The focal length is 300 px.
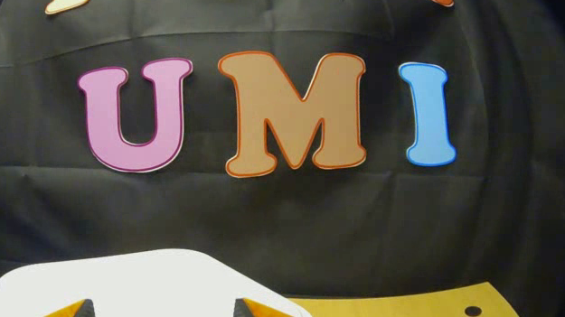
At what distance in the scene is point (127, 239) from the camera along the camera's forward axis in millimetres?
589

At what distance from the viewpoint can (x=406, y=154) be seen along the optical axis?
24.51 inches

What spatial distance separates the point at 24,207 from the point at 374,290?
3.185 ft

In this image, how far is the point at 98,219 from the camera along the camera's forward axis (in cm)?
57.7

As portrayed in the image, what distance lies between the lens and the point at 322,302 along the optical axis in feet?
1.868

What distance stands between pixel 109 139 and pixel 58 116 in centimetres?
18.1

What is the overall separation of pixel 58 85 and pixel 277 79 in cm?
55.9

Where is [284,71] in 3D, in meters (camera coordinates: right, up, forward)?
(0.015, 0.207, 0.592)

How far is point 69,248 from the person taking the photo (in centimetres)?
56.8

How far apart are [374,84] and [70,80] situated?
29.19 inches

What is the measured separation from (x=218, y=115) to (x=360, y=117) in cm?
31.3

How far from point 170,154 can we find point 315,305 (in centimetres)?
49.9

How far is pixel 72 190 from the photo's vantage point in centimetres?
56.0

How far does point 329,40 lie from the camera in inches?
23.85

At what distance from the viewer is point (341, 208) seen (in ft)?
2.054

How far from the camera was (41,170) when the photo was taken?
0.538 meters

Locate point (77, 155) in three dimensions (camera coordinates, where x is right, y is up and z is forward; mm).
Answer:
(-496, 13, 567)

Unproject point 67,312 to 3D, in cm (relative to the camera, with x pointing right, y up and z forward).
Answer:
(-9.6, -8.9, 9.0)
